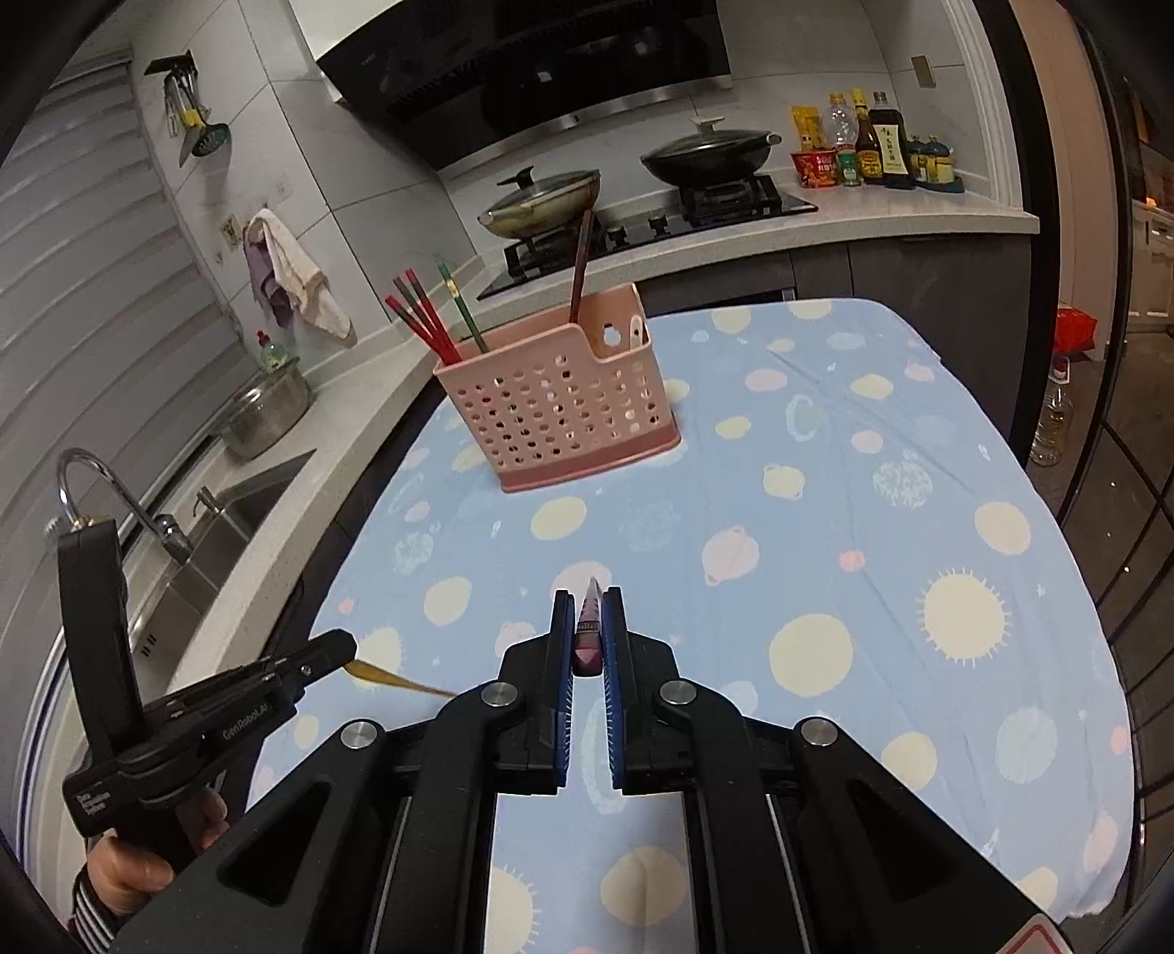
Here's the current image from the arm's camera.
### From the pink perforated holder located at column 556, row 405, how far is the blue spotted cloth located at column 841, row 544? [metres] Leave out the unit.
0.253

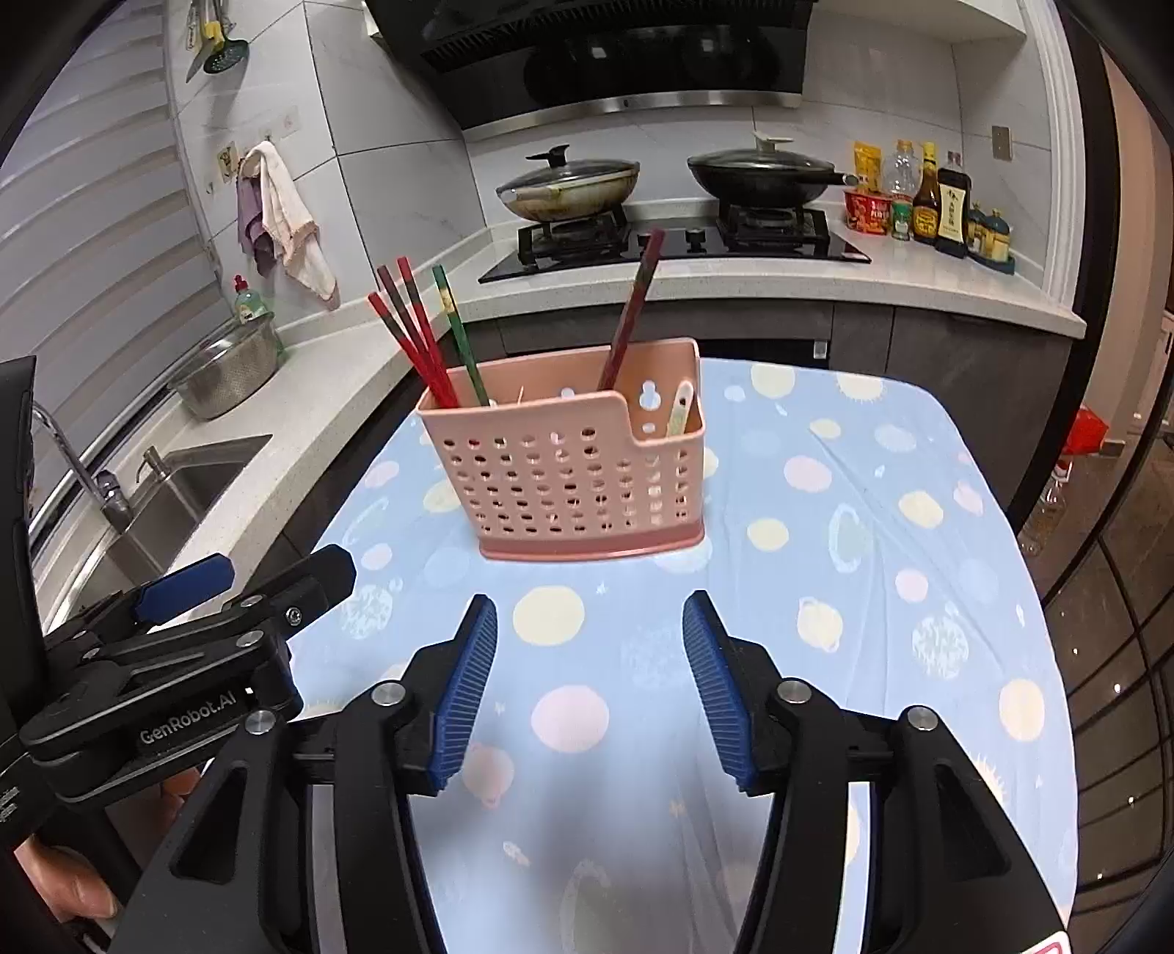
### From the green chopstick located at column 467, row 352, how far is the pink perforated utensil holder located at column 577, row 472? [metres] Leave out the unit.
0.117

